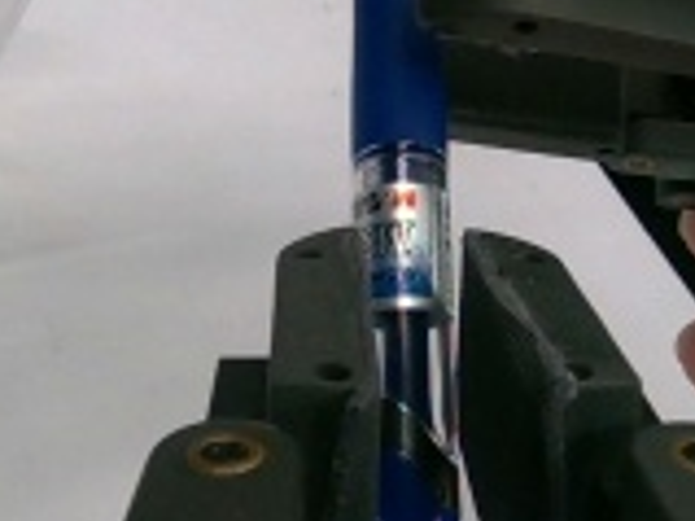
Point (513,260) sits 9.8 centimetres from the camera.
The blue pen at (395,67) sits 10.5 centimetres from the camera.
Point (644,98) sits 14.3 centimetres from the camera.
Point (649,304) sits 41.1 centimetres from the camera.
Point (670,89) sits 14.4 centimetres from the camera.
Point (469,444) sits 9.5 centimetres from the camera.
